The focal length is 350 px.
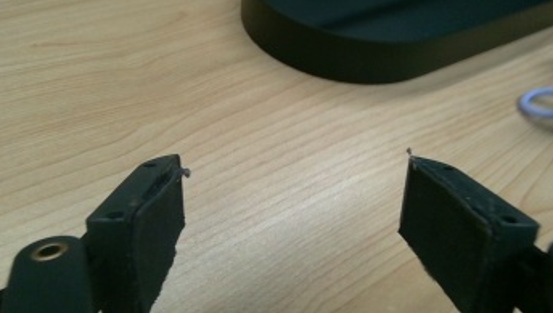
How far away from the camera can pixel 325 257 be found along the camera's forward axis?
0.143 metres

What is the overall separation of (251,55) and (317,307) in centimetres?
15.3

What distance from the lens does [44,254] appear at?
0.063m

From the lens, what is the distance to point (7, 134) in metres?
0.164

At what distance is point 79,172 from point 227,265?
0.082 meters

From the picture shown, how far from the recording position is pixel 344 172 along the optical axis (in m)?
0.171

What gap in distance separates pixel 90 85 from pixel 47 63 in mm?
35

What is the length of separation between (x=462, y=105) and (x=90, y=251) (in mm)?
210

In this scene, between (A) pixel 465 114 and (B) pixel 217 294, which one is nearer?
(B) pixel 217 294

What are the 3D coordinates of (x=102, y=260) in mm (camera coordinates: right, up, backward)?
(-35, -21, -68)

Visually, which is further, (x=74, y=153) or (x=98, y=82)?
(x=98, y=82)

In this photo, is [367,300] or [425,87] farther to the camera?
[425,87]

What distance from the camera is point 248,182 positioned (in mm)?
162

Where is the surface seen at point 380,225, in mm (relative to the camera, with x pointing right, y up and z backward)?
(45, -30, -155)

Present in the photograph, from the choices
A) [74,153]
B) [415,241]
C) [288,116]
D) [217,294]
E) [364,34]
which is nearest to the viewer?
[415,241]

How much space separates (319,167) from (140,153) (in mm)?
87

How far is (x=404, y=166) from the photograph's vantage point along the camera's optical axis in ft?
0.581

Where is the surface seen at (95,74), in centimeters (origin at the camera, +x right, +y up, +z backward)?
(-10.4, 4.7, -19.5)

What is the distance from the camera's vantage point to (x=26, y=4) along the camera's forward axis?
9.11 inches

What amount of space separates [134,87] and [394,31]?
17.9 centimetres

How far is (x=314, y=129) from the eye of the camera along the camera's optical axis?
7.34 inches

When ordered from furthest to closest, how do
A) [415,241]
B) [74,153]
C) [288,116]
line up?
[288,116] → [74,153] → [415,241]

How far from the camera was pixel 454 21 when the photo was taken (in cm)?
26.5
